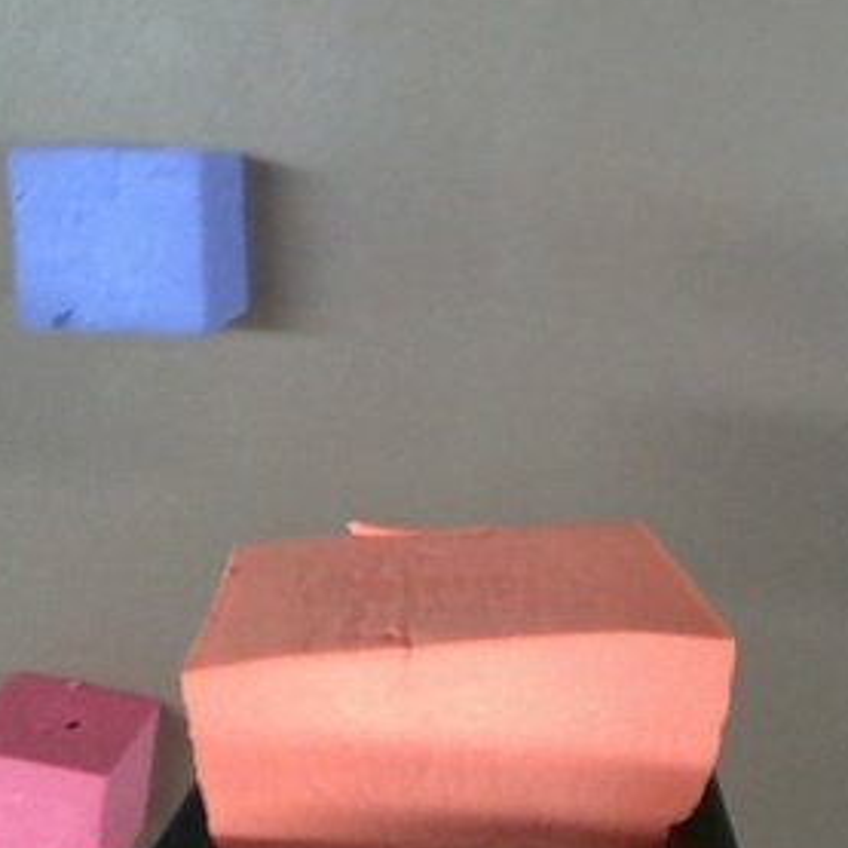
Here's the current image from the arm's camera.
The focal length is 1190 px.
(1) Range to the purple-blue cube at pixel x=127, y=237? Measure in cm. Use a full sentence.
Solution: Seen from the camera, the purple-blue cube at pixel x=127, y=237 lies at a depth of 37.9 cm.
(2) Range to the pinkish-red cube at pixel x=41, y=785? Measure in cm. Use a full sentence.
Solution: Seen from the camera, the pinkish-red cube at pixel x=41, y=785 lies at a depth of 42.3 cm.
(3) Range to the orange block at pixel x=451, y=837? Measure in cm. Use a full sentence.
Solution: Seen from the camera, the orange block at pixel x=451, y=837 lies at a depth of 13.4 cm.
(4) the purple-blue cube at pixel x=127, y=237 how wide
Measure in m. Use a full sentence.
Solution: The span of the purple-blue cube at pixel x=127, y=237 from edge to edge is 0.081 m.
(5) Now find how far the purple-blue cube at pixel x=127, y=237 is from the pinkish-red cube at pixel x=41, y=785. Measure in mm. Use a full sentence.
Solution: Measured point to point, the pinkish-red cube at pixel x=41, y=785 and the purple-blue cube at pixel x=127, y=237 are 200 mm apart.
